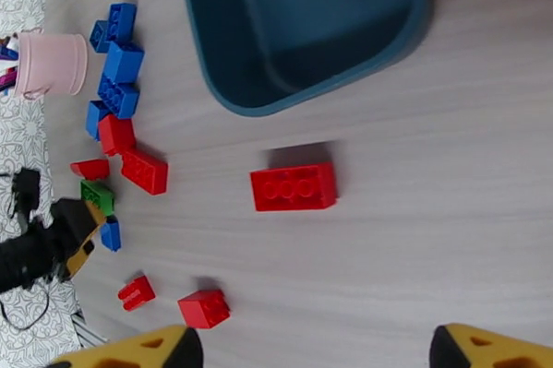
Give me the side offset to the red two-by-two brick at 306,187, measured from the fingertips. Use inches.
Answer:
0.5 inches left or so.
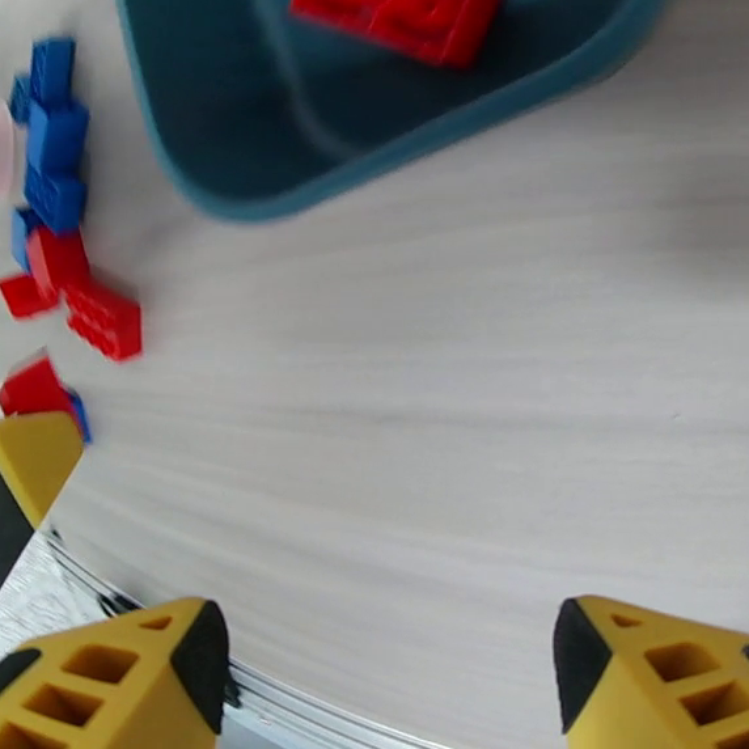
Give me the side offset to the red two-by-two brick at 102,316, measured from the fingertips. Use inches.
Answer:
6.8 inches left or so.
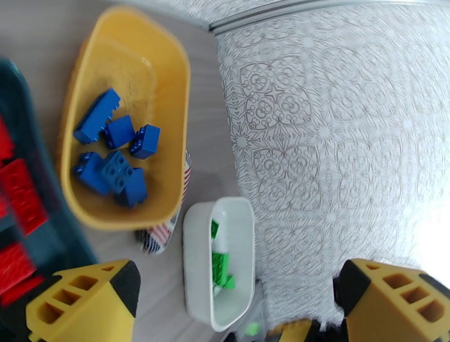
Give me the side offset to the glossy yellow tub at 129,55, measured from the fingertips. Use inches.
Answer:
5.8 inches left or so.
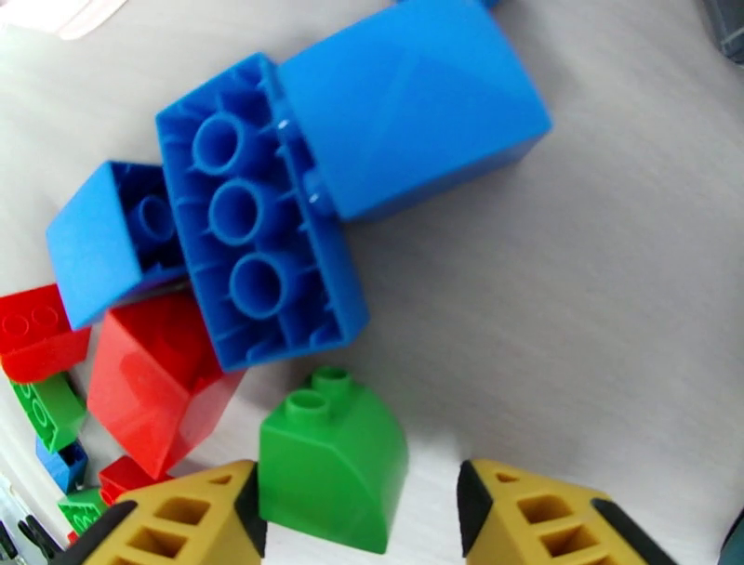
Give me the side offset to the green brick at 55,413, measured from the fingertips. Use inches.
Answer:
5.3 inches left or so.
